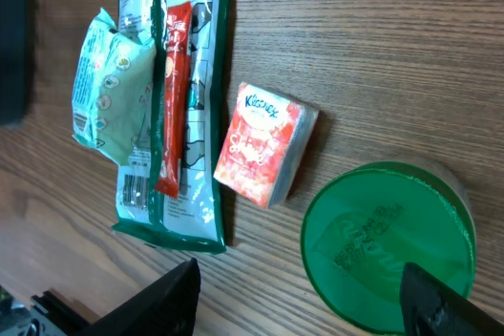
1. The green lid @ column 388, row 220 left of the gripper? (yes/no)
no
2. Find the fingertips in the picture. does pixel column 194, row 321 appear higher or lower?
In the picture, pixel column 194, row 321 appears lower than the fingertips.
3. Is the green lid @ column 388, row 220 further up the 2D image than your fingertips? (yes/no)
Yes.
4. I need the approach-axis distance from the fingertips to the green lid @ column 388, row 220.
The green lid @ column 388, row 220 is 2.4cm ahead.
